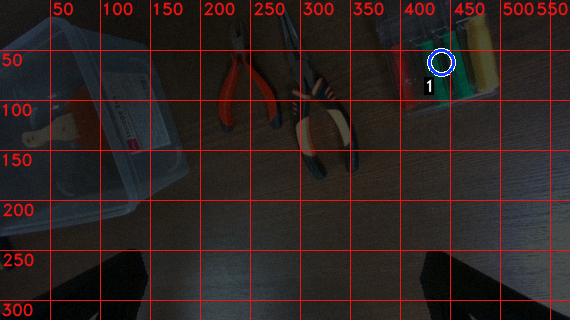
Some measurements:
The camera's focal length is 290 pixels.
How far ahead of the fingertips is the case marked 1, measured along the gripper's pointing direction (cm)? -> 16.4 cm
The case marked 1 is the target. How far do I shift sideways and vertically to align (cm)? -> 12.3 cm right, then 4.7 cm up
